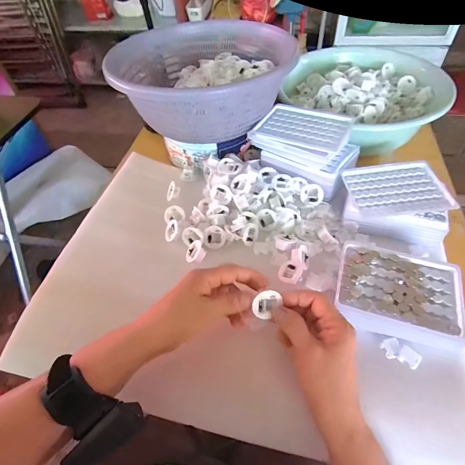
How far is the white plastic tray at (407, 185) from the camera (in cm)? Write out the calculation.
Opposite edges: (346, 202), (450, 193)
True size ≈ 14.7 cm
Apparent size = √((450 − 346)² + (202 − 193)²) = 104 px
Focal length ≈ 300 px
Depth = focal length × true size / apparent size = 300 × 14.7 / 104 = 42.4 cm
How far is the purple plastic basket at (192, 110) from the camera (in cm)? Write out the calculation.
Opposite edges: (102, 60), (298, 60)
True size ≈ 32.3 cm
Apparent size = 298 − 102 = 196 px
Depth = focal length × true size / apparent size = 300 × 32.3 / 196 = 49.4 cm
